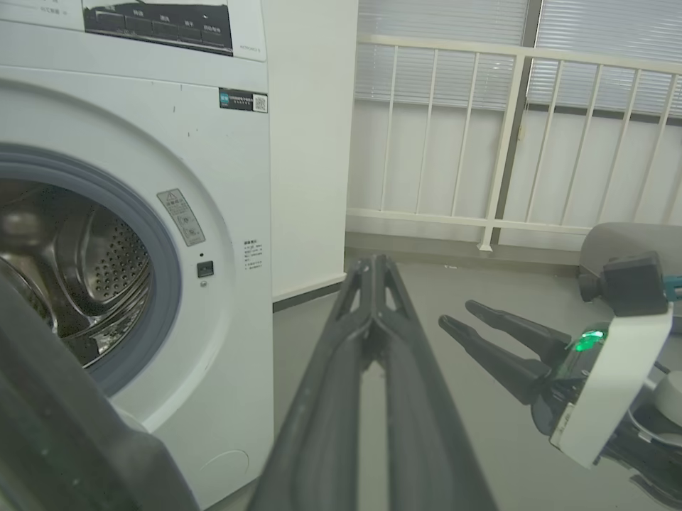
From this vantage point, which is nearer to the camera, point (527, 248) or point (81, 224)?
point (81, 224)

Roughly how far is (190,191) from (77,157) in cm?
12.2

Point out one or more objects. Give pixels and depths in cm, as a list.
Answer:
- white railing (531, 143): 170.9 cm

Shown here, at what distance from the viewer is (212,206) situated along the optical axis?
49.4 centimetres

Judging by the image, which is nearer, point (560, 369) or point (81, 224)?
point (560, 369)

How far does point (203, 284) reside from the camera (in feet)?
1.752

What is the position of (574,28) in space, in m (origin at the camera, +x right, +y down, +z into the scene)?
(1.119, -1.103, 1.508)

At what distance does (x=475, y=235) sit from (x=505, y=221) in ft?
0.617

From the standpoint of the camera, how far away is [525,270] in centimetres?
179.2

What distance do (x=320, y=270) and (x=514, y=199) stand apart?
1187 millimetres

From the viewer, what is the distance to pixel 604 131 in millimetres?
1587

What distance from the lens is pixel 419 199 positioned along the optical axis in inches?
78.83

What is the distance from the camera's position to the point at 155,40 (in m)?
0.395

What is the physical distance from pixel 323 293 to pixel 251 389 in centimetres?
85.9

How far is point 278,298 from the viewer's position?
134.0 centimetres

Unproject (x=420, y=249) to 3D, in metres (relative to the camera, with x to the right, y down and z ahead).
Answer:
(0.446, -0.034, 1.947)

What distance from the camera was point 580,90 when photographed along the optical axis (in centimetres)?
155.3

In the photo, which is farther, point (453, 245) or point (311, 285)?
point (453, 245)
